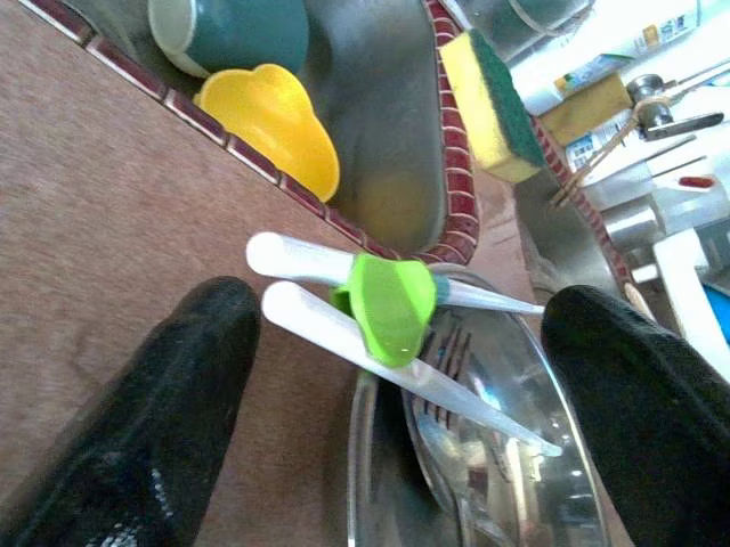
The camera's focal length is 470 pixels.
Q: Need depth of the tweezers @ x=376, y=331 from the camera. Measure in centimeters.
A: 9.7 centimeters
Q: What's the range from the camera to the spot at pixel x=469, y=523? Measure in centimeters.
A: 15.2 centimeters
Q: Determine the distance from the spot at pixel x=273, y=83 to the tweezers @ x=376, y=331. Measure in centimeters.
A: 28.9 centimeters
Q: Is the distance from the camera to the spot at pixel x=50, y=236 smaller than the distance from the camera to the spot at pixel x=213, y=139?
A: yep
Q: Does the spot at pixel x=273, y=83 lie farther from the camera than the spot at pixel x=308, y=389?
A: yep
Q: Estimate the real-world distance between the spot at pixel x=50, y=236 and the spot at pixel x=586, y=369. Measure in centimeters.
A: 10.9 centimeters
Q: How far would I have to move to get from the spot at pixel x=171, y=225 to the spot at pixel x=469, y=523 in a straight line? Measure in centimeters.
A: 13.3 centimeters
